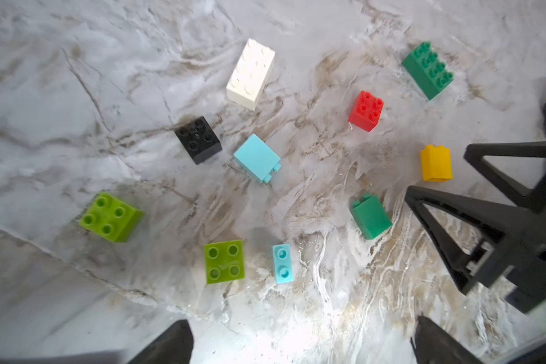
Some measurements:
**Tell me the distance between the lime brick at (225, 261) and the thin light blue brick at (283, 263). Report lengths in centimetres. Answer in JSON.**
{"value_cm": 5.0}

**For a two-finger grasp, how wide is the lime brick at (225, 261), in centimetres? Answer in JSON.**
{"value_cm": 3.2}

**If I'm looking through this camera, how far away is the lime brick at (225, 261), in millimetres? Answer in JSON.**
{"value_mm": 193}

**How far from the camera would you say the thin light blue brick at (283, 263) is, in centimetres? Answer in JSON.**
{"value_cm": 20.4}

